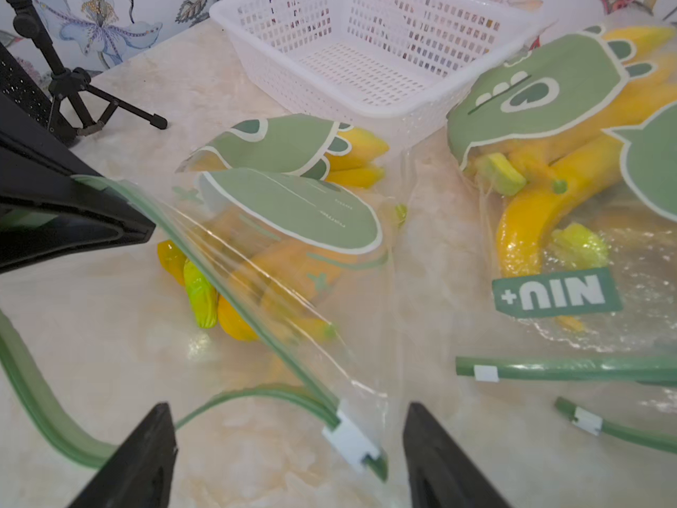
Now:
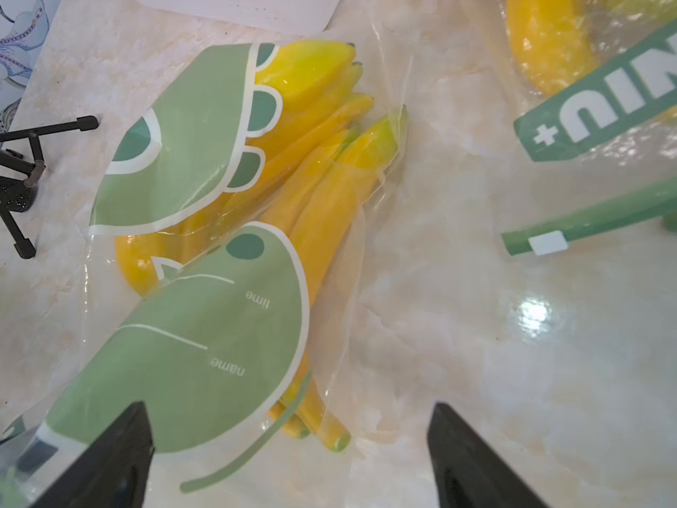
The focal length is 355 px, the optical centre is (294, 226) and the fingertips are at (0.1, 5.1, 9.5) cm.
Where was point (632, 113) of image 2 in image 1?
[558, 308]
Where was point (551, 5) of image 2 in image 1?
[527, 233]
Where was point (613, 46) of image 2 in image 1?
[555, 272]
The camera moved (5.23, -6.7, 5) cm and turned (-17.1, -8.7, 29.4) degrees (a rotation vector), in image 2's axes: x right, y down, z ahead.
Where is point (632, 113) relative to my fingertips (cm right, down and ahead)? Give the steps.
In image 1: (558, 308)
Lens distortion: small, but non-square pixels can throw off triangulation
Depth by eye: about 13.7 cm
Right of the camera: about 13.1 cm
Down from the camera: about -4.1 cm
Offset = (right, down, depth) - fingertips = (13.1, -4.1, 13.7) - (0.1, 5.1, 9.5) = (13.0, -9.2, 4.2) cm
Between the fingers? no
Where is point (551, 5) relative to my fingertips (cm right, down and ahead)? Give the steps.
In image 1: (527, 233)
Lens distortion: small, but non-square pixels can throw off triangulation
Depth by eye: about 17.2 cm
Right of the camera: about 12.5 cm
Down from the camera: about -10.0 cm
Offset = (right, down, depth) - fingertips = (12.5, -10.0, 17.2) - (0.1, 5.1, 9.5) = (12.4, -15.1, 7.7) cm
Between the fingers? no
